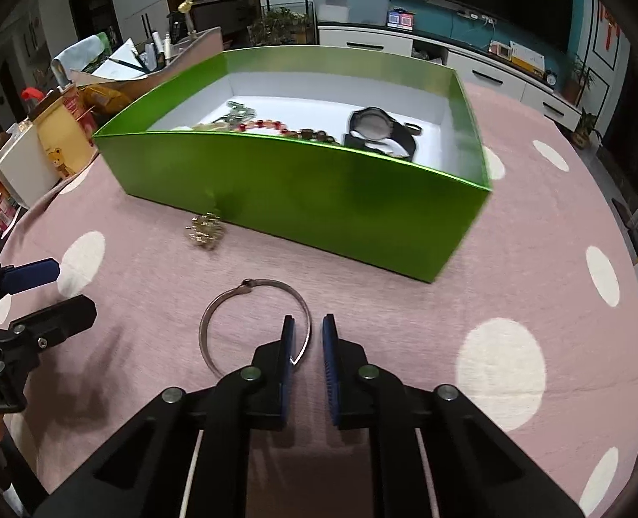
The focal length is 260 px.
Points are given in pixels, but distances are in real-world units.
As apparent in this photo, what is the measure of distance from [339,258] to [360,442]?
0.102 meters

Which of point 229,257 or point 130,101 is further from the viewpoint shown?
point 130,101

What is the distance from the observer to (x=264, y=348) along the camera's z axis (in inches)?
3.64

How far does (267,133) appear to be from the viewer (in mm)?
229

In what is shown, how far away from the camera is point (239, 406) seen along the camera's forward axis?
0.203ft

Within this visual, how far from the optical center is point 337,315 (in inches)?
5.28

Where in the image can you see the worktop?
[503,278]

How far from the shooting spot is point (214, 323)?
132mm

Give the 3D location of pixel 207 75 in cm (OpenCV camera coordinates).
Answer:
(-13.1, -22.1, 23.2)

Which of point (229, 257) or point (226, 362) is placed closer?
point (226, 362)

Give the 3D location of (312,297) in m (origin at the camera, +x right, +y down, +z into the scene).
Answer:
(-0.003, 0.021, 0.140)

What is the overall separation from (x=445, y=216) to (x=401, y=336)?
0.215 feet

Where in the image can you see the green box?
(313,194)

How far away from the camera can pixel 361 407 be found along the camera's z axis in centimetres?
6.7

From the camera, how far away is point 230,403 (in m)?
0.062

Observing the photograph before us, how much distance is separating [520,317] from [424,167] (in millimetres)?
123

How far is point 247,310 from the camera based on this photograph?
0.136 meters

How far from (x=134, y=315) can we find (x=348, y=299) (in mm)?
135

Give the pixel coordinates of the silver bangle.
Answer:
[254, 320]

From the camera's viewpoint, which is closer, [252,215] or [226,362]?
[226,362]
